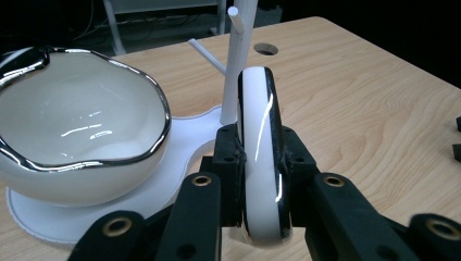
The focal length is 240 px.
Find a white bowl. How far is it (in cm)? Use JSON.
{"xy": [85, 116], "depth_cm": 23.4}
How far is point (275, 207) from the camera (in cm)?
7.7
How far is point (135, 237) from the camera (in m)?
0.05
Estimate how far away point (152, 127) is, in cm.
24.9
